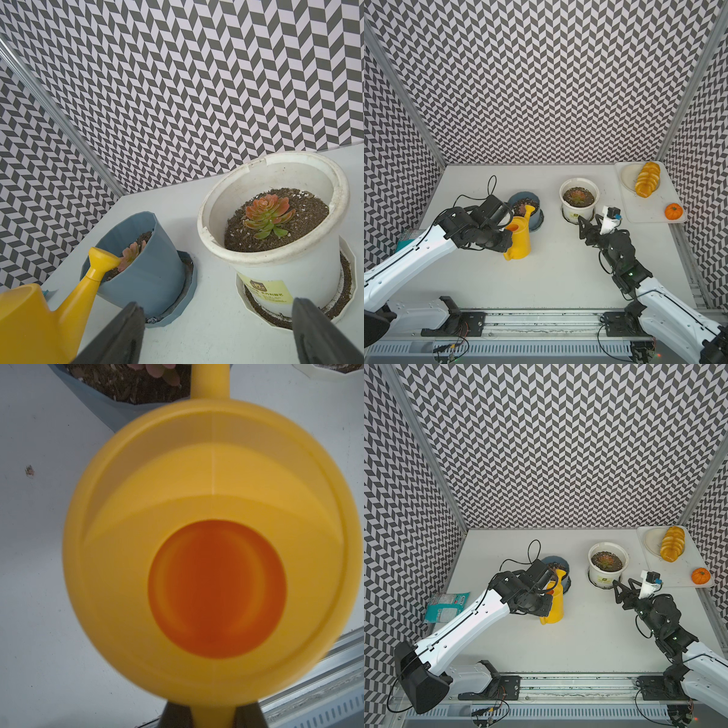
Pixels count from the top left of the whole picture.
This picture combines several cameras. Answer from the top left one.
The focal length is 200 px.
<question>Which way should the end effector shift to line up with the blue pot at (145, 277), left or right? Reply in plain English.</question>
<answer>Measured against the claw, the blue pot at (145, 277) lies left.</answer>
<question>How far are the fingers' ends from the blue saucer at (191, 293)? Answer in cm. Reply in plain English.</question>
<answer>Right now, the blue saucer at (191, 293) is 27.7 centimetres from the gripper tips.</answer>
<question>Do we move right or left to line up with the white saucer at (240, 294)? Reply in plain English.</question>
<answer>Relative to the gripper, the white saucer at (240, 294) is on the right.</answer>
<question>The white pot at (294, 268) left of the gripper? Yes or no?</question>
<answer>No.</answer>
